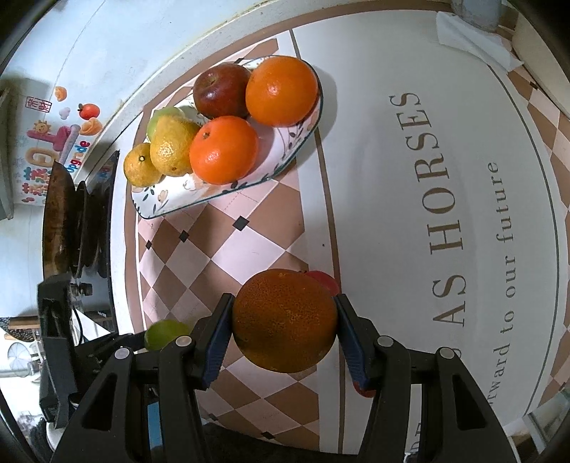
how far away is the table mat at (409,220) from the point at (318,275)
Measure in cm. The distance is about 7.9 cm.
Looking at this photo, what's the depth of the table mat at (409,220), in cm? That's 14.3 cm.
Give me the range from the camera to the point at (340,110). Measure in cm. Maybe 16.8 cm.
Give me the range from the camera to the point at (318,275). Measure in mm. I'd say 152 mm.
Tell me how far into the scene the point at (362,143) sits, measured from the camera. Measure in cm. 16.0 cm.
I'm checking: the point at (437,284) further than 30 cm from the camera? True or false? False
